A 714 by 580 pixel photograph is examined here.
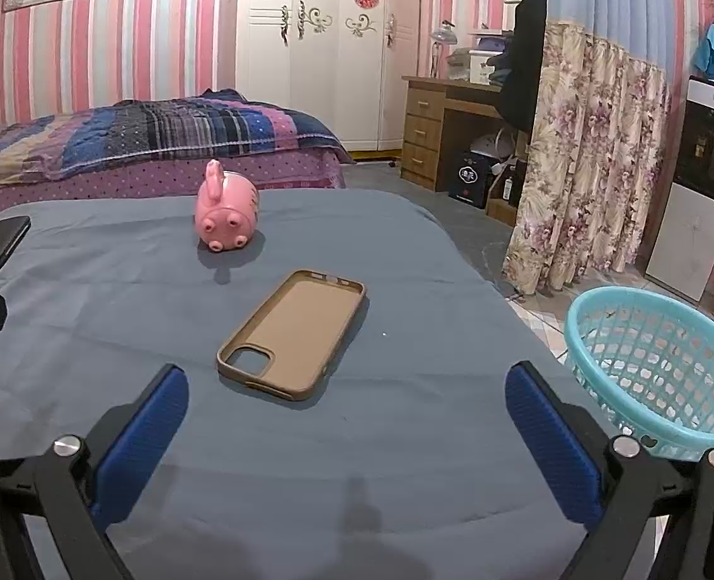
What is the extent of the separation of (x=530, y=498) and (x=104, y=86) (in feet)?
11.218

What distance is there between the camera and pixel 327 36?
97.37 inches

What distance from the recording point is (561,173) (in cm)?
107.3

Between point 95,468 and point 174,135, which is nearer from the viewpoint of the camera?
point 95,468

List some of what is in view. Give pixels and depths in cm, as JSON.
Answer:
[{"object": "basket", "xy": [658, 374], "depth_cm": 39.0}, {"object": "pink pig toy", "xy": [224, 214], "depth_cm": 40.3}, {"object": "bed", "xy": [123, 140], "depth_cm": 106.6}, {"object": "tan phone case", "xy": [296, 332], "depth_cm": 31.2}, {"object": "walls", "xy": [191, 27], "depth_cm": 240.8}, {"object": "grey-blue cloth", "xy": [408, 437], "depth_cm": 23.4}]

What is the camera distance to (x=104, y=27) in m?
2.027

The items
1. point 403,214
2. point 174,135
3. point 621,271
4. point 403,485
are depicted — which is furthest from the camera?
point 621,271

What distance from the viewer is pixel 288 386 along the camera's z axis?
254 mm

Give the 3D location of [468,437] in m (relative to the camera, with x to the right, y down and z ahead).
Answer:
(0.073, 0.098, 0.235)

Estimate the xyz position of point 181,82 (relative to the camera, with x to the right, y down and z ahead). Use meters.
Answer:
(-1.443, -1.674, 2.623)

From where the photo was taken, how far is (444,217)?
209.6 centimetres

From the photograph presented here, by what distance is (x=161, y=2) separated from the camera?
7.071 feet

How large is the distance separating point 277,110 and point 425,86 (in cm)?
134.3

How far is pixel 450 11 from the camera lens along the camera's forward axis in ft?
8.172

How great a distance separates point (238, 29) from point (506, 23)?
191.1 cm

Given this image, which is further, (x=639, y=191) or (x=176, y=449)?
(x=639, y=191)

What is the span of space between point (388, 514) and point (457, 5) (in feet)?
10.982

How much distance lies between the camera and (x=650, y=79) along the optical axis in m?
1.052
